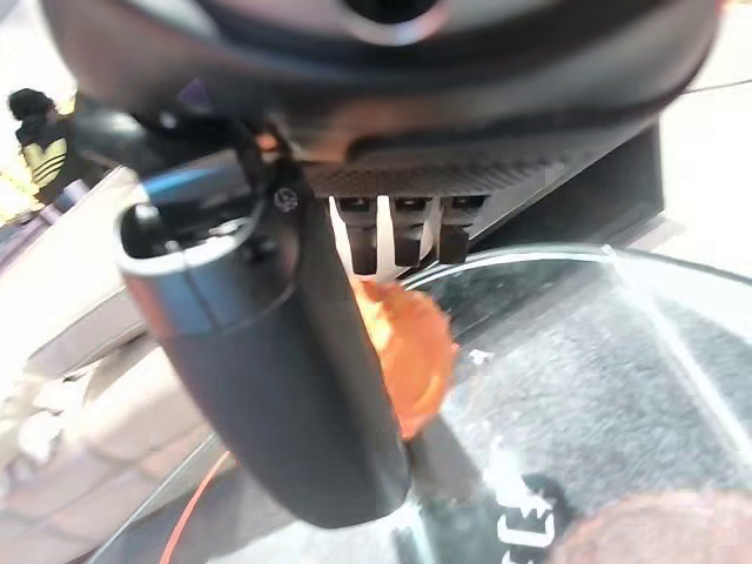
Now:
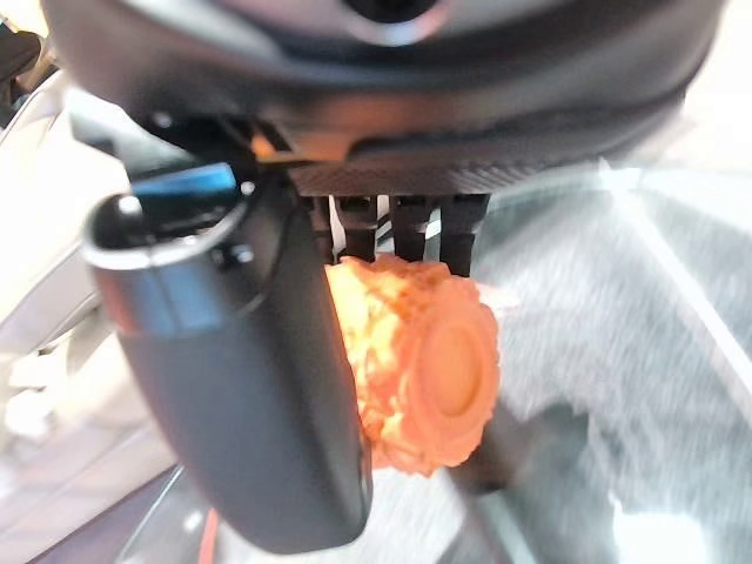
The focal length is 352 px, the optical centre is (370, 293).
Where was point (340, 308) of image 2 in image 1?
hidden
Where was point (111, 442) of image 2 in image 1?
[101, 479]
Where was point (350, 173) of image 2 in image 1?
on the gripper
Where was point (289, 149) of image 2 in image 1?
on the gripper
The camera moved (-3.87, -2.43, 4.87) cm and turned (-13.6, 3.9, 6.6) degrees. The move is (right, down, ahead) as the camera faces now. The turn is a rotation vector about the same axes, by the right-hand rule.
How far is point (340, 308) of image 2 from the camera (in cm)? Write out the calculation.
In image 1: hidden, so can't triangulate
Estimated depth ≈ 10.5 cm
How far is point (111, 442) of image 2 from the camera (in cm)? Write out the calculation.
In image 1: (101, 479)
Lens distortion: small
With the camera's turn undone = (101, 479) rotated by (13.6, -3.9, -6.6) degrees = (109, 417)
Disparity in y = 417 − 442 = -25 px
Pixels from centre = 417 − 293 = 124 px
Depth = (focal length × move down − pixels from centre × move ahead) / disparity = (352 × (-2.43) − 124 × 4.87) / (-25) = (-855.36 − 603.88) / (-25) = -1459.24 / (-25) = 58.4 cm
